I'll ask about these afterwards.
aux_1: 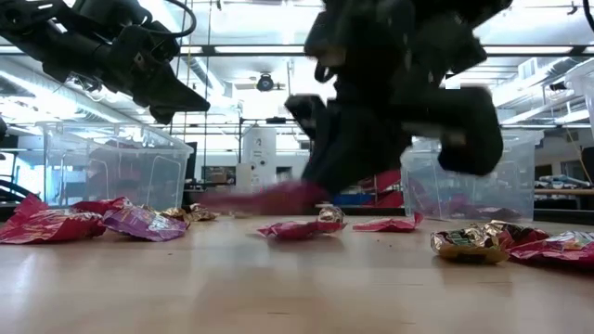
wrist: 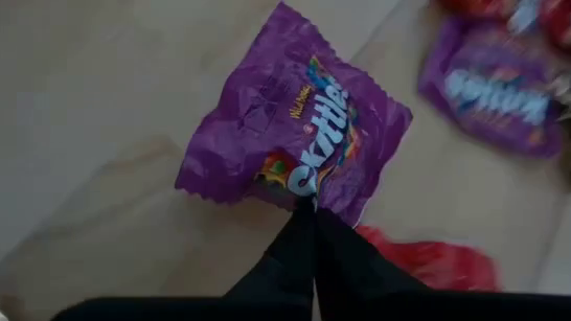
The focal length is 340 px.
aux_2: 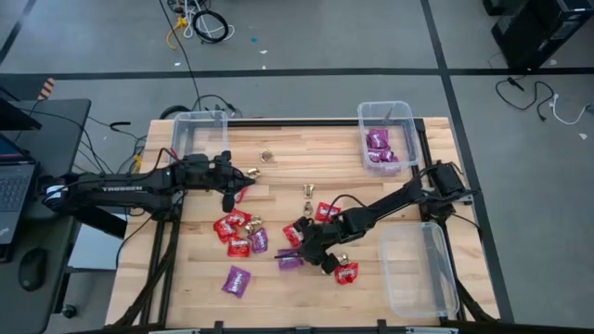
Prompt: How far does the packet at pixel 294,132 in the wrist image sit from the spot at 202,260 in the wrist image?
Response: 6.1 cm

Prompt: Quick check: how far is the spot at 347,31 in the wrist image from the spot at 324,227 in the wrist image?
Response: 12.4 cm

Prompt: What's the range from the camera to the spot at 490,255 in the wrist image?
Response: 16.2 cm

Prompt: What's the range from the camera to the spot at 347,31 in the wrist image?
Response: 17.8 cm

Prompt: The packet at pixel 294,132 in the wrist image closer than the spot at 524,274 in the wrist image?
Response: yes

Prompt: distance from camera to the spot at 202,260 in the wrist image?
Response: 12.3 cm

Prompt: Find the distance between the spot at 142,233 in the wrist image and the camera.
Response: 12.0 cm

